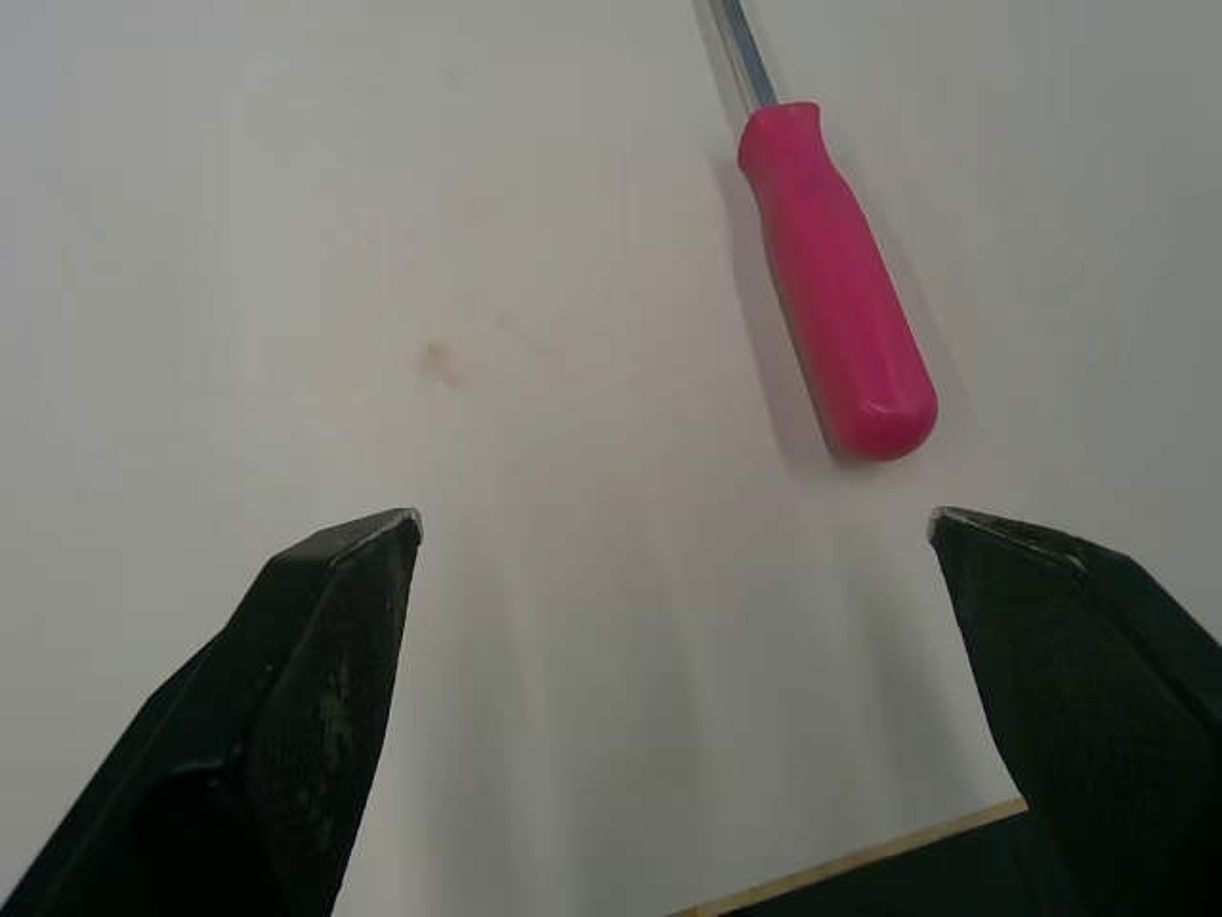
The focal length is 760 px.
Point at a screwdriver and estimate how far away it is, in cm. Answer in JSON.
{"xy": [825, 304], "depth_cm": 16.4}
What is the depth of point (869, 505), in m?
0.164
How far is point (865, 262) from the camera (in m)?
0.165
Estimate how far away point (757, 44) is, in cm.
20.6
